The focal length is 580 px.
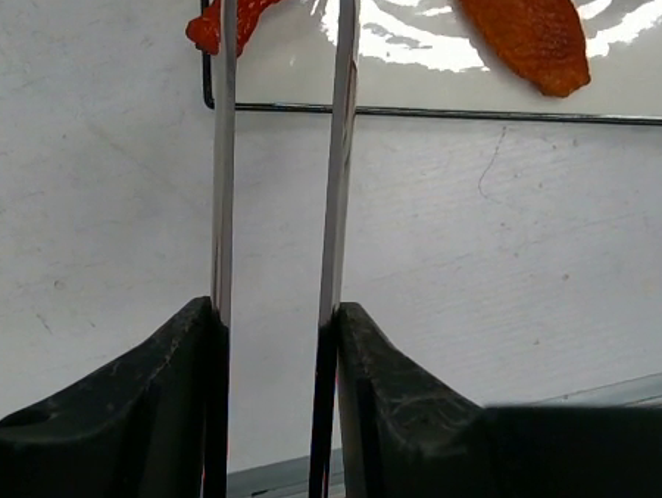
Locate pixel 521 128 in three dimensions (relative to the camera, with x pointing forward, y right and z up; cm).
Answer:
(26.3, 8.5, 5.4)

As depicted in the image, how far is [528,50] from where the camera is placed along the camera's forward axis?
226 millimetres

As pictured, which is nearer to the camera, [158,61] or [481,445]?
[481,445]

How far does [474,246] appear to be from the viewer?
0.922 feet

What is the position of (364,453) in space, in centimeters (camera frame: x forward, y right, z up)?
(8.6, 0.5, -3.0)

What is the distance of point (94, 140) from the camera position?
25.3 centimetres

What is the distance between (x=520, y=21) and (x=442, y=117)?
0.151 ft

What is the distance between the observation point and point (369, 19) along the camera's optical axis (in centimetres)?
23.1

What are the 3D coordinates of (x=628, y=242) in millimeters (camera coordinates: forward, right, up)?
(285, 143, 3)

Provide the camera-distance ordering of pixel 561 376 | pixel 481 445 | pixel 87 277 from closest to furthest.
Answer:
pixel 481 445
pixel 87 277
pixel 561 376

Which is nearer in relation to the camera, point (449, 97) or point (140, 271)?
point (449, 97)

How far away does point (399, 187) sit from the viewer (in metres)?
0.269

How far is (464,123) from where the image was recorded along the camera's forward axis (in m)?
0.260

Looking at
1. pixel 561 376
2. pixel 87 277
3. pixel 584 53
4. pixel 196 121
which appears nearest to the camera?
pixel 584 53

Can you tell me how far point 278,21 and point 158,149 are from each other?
0.259ft

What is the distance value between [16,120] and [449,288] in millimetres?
216

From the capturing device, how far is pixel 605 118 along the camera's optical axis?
0.805 ft

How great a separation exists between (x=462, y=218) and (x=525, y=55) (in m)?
0.079

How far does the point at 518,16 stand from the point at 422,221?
96 mm

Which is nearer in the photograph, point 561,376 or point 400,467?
point 400,467

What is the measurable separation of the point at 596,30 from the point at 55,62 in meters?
0.225

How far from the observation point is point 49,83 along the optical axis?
0.798ft

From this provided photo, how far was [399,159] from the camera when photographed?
0.264 meters
